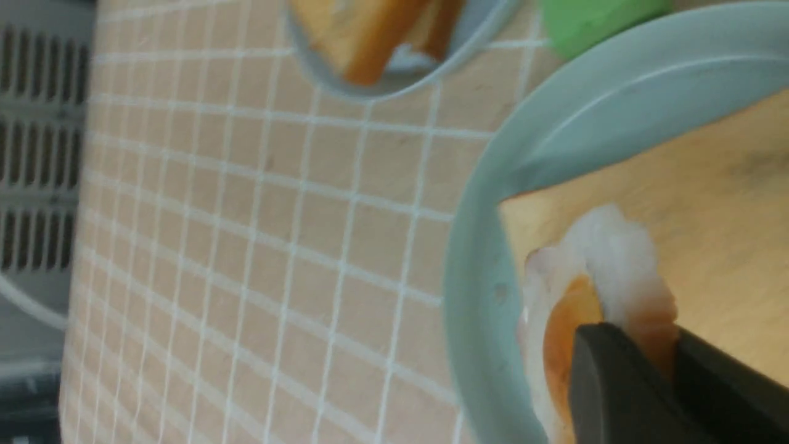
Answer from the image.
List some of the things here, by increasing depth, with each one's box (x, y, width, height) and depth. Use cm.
1. bread slice: [499, 89, 290, 296]; 17.3 cm
2. light blue plate: [444, 2, 345, 442]; 20.2 cm
3. bread slice: [288, 0, 142, 85]; 24.2 cm
4. light blue bowl: [285, 0, 238, 101]; 25.6 cm
5. bread slice: [404, 0, 61, 61]; 25.7 cm
6. gray plastic basket: [0, 0, 95, 372]; 62.2 cm

